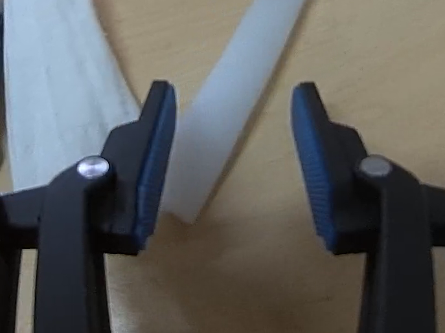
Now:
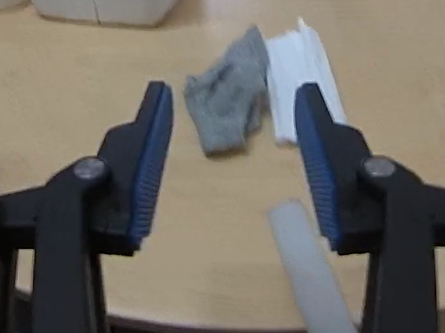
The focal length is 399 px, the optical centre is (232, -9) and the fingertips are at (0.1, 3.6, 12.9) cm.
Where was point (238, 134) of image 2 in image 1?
out of view
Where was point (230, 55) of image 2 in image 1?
out of view
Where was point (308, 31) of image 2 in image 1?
out of view
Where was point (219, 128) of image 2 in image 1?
out of view
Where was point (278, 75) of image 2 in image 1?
[11, 45]
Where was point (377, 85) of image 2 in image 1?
out of view
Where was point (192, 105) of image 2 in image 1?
out of view
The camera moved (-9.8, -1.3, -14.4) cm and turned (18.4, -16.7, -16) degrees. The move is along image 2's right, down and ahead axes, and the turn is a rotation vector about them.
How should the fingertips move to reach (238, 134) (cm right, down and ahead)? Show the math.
Same point in image 1: out of view, so can't triangulate
Depth by eye ~ 25.1 cm
Right of the camera ~ 0.4 cm
Down from the camera ~ 9.4 cm
From the fingertips = (right, down, depth) - fingertips = (0.4, 9.4, 25.1) - (0.1, 3.6, 12.9) = (0.3, 5.8, 12.2) cm
Between the fingers? no
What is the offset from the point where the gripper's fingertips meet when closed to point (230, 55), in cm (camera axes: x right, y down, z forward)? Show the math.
Same point in image 1: out of view, so can't triangulate
Depth by eye ~ 32.6 cm
Right of the camera = (x - centre x) * depth / focal length = (230 - 232) * 32.6 / 399 = -0.2 cm
Down from the camera = (y - centre y) * depth / focal length = (55 - (-9)) * 32.6 / 399 = 5.2 cm
From the fingertips = (right, down, depth) - fingertips = (-0.2, 5.2, 32.6) - (0.1, 3.6, 12.9) = (-0.3, 1.6, 19.7) cm
Between the fingers? no
